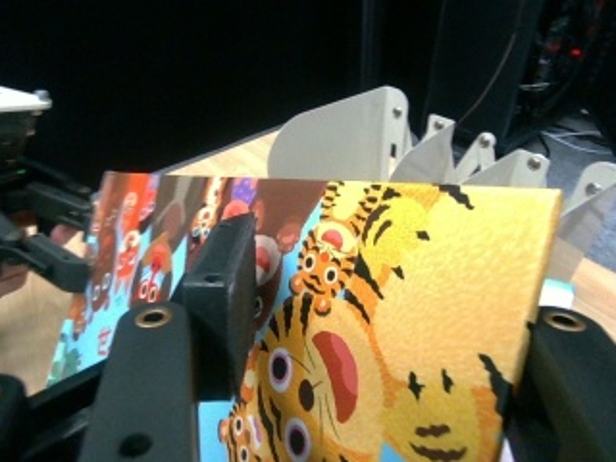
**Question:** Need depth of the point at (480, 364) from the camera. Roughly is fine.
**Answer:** 7cm.

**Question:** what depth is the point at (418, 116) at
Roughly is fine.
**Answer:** About 162cm.

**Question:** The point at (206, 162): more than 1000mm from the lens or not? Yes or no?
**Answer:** No

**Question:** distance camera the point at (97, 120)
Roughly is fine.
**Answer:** The camera is 114cm from the point at (97, 120).

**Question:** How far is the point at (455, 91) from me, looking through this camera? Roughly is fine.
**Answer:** Around 150cm.

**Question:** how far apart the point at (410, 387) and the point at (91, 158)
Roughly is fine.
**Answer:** I'd say 131cm.

